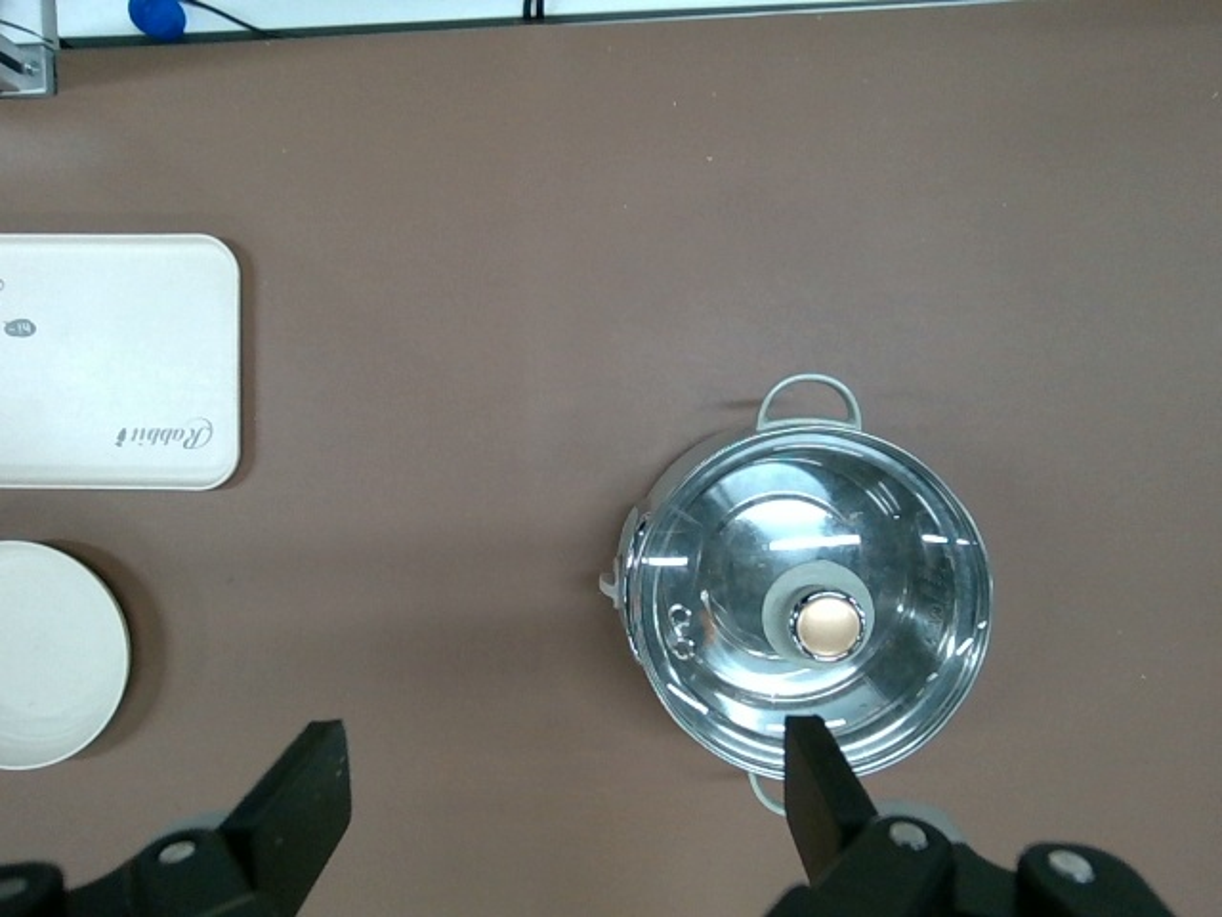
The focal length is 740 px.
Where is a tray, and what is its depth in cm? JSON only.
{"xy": [115, 365], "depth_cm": 64.3}
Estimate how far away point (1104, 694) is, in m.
0.62
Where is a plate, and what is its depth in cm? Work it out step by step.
Pixel: (50, 654)
Opposite edges: (65, 553), (65, 759)
Size in pixels = 759 - 553 = 206 px
Actual size ≈ 17.8 cm
Depth = focal length × actual size / size in pixels = 740 × 17.8 / 206 = 63.9 cm
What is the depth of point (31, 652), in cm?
65.0
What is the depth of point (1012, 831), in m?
0.62
